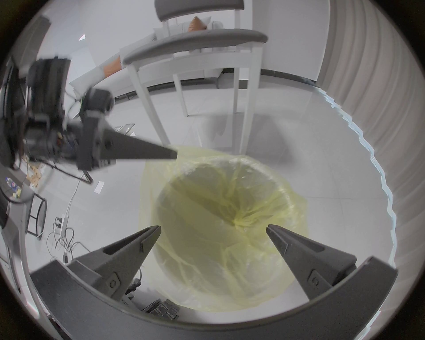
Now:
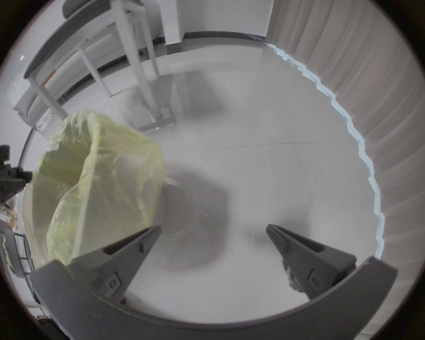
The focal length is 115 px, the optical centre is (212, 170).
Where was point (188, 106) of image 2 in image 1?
[267, 151]
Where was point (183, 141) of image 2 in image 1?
hidden
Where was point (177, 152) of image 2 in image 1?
hidden
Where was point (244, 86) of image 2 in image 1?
[306, 139]
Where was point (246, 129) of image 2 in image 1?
[310, 182]
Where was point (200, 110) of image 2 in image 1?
[276, 158]
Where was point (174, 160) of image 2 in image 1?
hidden
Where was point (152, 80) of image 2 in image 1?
[228, 115]
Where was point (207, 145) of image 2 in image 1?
hidden
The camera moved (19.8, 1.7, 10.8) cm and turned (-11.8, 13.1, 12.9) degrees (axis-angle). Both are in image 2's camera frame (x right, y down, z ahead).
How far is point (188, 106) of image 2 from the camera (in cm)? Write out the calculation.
Match in image 1: (267, 151)
Lens distortion: too large to triangulate
Estimated depth ≈ 41.7 cm
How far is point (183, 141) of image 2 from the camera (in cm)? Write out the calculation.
Match in image 1: hidden, so can't triangulate
Estimated depth ≈ 35.8 cm
